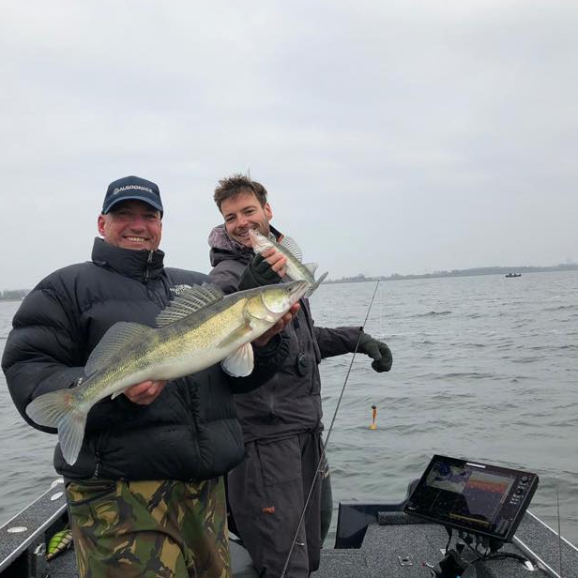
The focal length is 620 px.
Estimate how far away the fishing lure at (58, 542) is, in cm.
461.3
